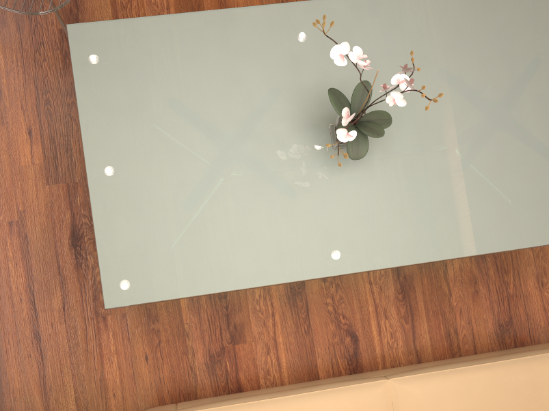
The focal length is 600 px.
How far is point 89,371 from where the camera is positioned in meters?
2.35

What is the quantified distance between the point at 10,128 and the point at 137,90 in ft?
2.61

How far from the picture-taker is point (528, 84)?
218 centimetres

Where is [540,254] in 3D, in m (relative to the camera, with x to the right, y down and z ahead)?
(1.16, 0.22, 2.69)

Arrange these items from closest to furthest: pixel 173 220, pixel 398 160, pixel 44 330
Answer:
pixel 173 220
pixel 398 160
pixel 44 330

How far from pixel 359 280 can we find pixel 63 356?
126cm

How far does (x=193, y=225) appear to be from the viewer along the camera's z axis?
1942 millimetres

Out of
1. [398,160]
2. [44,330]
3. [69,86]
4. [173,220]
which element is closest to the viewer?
[173,220]

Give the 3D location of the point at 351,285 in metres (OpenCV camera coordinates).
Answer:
(0.33, 0.34, 2.55)

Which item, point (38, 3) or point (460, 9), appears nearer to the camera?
point (460, 9)

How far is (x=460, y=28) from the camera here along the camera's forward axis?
218 centimetres

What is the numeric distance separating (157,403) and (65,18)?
1.64 m

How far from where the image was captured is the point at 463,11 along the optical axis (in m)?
2.20

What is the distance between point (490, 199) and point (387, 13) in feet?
2.37

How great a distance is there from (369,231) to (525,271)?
3.38 feet

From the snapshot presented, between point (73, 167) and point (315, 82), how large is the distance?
3.51 feet

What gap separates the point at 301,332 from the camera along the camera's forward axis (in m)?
2.49

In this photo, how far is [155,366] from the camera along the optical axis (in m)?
2.38

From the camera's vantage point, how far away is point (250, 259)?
6.39 feet

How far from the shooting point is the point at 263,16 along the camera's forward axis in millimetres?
2095

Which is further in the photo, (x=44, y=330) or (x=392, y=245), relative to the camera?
(x=44, y=330)

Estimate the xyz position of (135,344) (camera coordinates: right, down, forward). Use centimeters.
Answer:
(-56, 56, 239)

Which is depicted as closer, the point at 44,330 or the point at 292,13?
the point at 292,13
